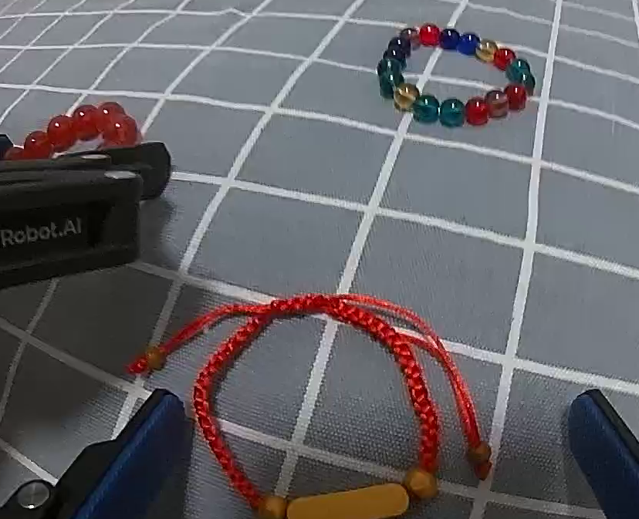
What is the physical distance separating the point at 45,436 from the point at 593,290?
6.85 inches

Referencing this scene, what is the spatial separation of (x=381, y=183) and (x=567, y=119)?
0.082 m

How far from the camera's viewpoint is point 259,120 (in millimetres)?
173

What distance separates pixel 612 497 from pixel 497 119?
0.136 meters

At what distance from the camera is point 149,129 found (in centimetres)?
17.8

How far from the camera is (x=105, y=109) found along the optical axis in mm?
177

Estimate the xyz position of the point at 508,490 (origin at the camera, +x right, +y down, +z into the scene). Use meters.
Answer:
(0.046, 0.059, 0.103)

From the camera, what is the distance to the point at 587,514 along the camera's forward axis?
0.096 meters

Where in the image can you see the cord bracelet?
(332,419)

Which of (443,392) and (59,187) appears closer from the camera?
(59,187)

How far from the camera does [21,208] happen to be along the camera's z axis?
3.44 inches

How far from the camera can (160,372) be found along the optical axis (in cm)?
12.9

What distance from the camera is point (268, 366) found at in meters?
0.126

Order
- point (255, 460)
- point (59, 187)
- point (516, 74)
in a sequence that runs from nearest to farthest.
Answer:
point (59, 187), point (255, 460), point (516, 74)

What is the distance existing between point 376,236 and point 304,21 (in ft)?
0.429

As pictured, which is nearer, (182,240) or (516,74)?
(182,240)

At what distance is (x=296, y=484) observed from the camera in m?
0.111

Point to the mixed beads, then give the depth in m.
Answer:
(455, 75), 0.179 m

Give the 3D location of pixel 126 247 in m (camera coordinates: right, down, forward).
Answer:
(-0.045, -0.003, 0.104)
